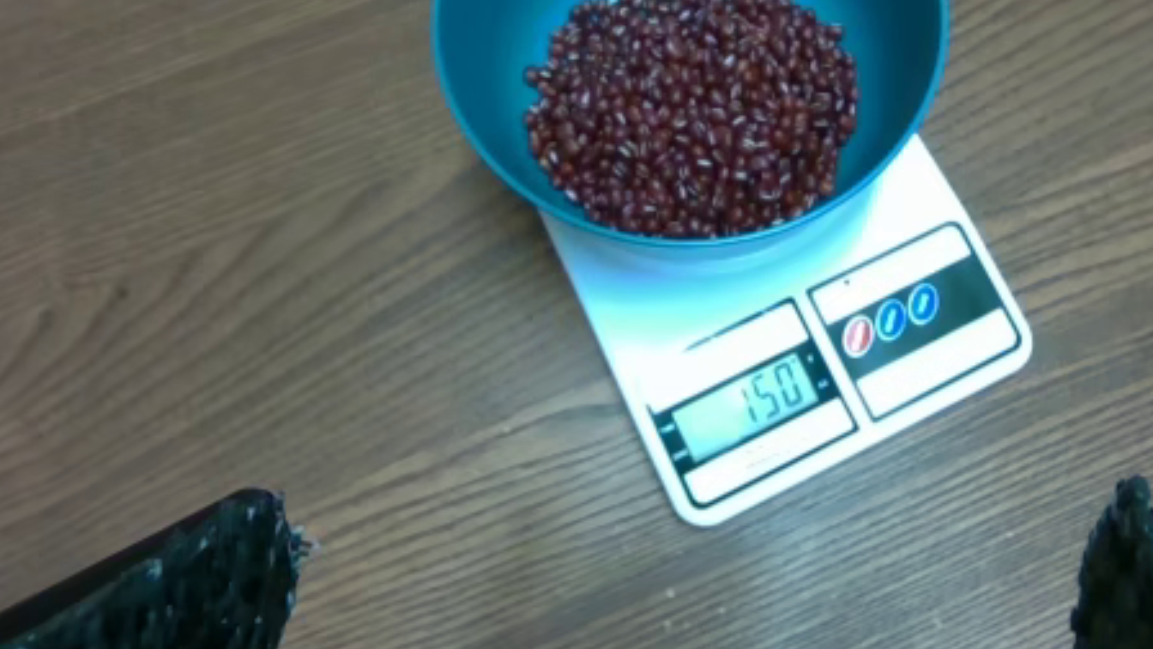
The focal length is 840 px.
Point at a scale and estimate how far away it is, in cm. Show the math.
Location: (791, 343)
Endpoints: (616, 378), (961, 205)
Size in the image = √((961 − 616)² + (378 − 205)²) = 386 px
Real size ≈ 15.3 cm
Distance from the camera = focal length × real size ÷ size in the image = 840 × 15.3 ÷ 386 = 33.3 cm
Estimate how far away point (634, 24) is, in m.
0.333
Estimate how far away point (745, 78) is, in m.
0.315
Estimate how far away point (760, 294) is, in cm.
32.4
